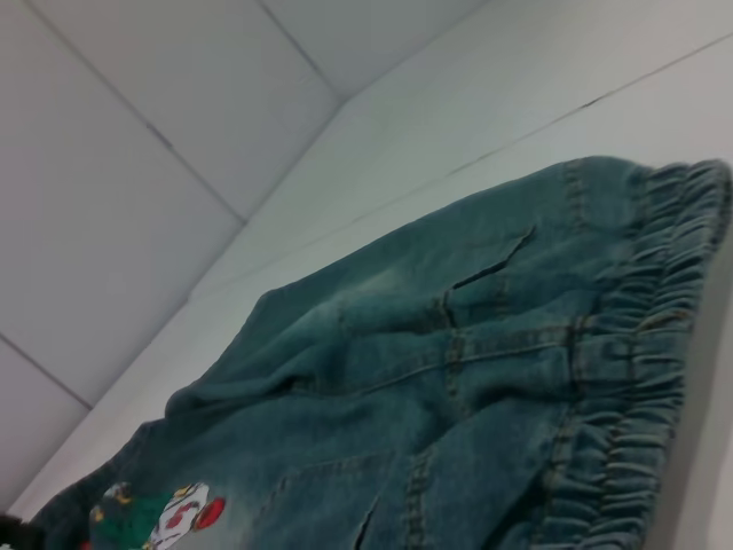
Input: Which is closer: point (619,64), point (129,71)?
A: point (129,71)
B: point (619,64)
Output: B
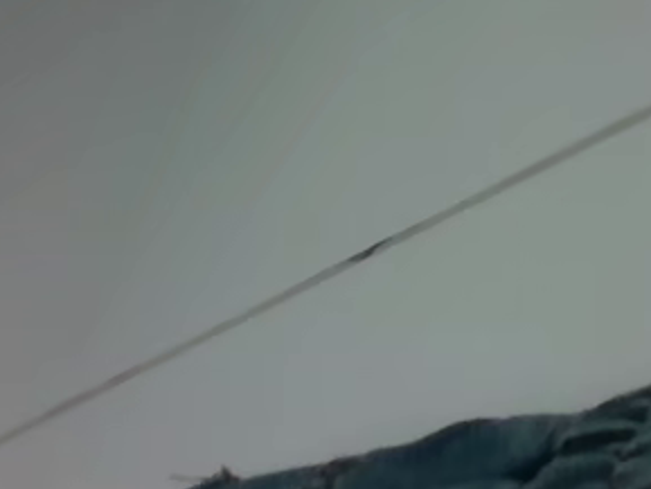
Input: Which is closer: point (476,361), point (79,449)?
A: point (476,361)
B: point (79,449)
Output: A
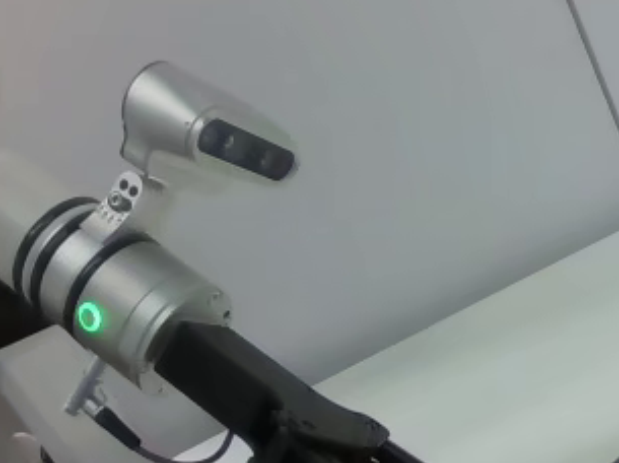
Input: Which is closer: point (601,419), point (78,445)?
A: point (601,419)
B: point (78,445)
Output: A
